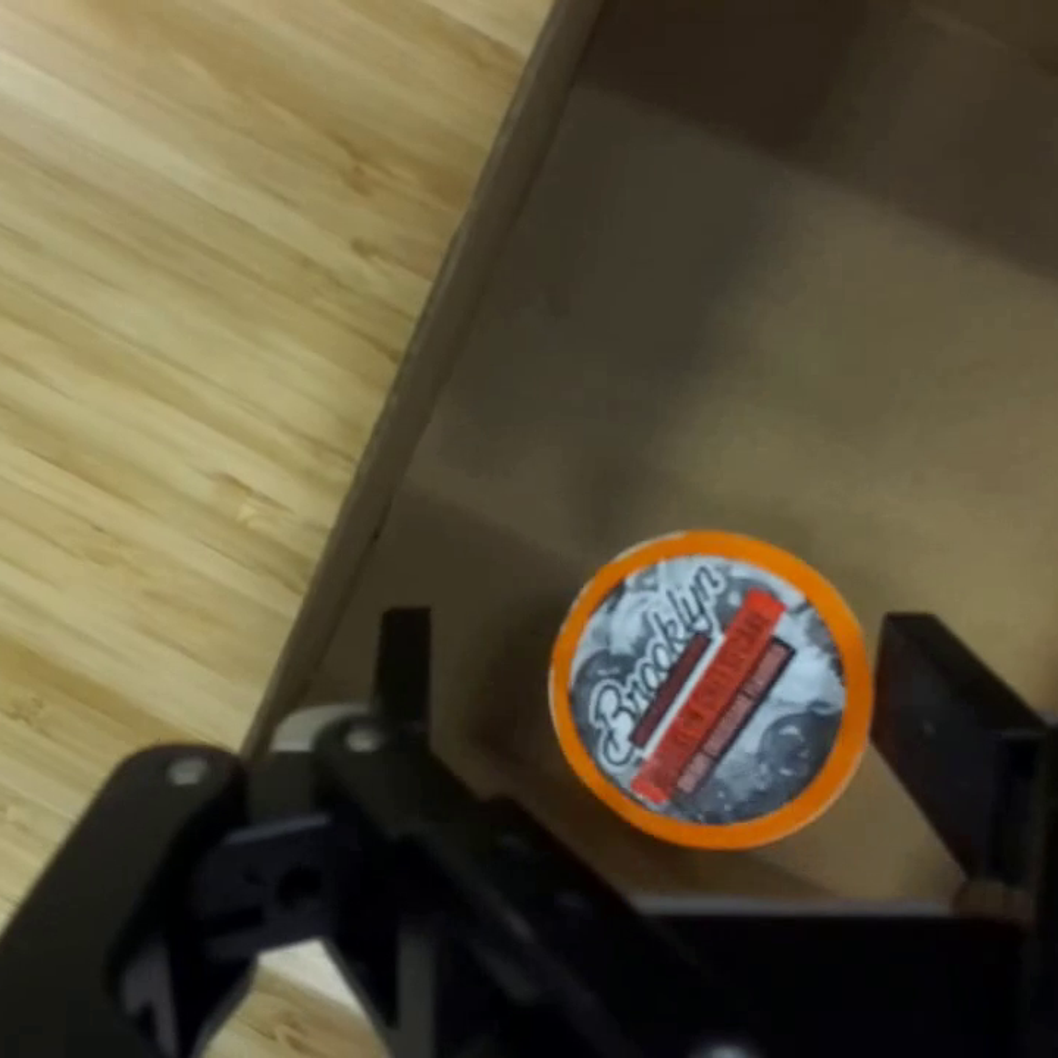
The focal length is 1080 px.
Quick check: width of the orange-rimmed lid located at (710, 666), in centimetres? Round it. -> 5cm, roughly.
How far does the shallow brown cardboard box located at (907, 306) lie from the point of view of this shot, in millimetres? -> I'd say 209mm.
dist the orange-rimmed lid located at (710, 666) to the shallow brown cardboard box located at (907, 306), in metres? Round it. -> Around 0.09m, point to point.
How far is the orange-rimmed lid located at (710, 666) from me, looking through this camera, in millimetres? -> The camera is 167mm from the orange-rimmed lid located at (710, 666).
